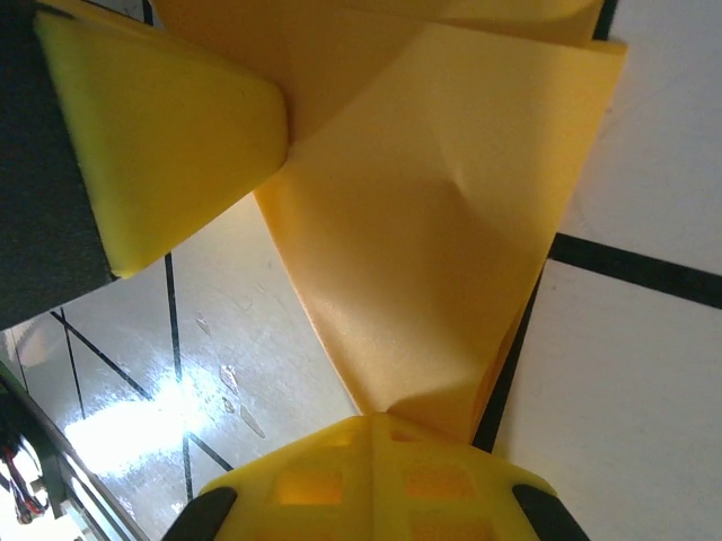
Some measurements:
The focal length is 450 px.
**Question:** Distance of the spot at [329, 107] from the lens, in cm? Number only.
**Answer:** 7.8

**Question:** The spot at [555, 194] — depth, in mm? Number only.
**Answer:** 59

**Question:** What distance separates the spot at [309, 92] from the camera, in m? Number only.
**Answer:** 0.080

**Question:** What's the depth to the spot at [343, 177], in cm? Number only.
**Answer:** 8.0

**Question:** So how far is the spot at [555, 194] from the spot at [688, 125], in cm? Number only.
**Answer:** 1.6

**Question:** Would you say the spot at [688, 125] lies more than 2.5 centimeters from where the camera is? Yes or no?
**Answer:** Yes

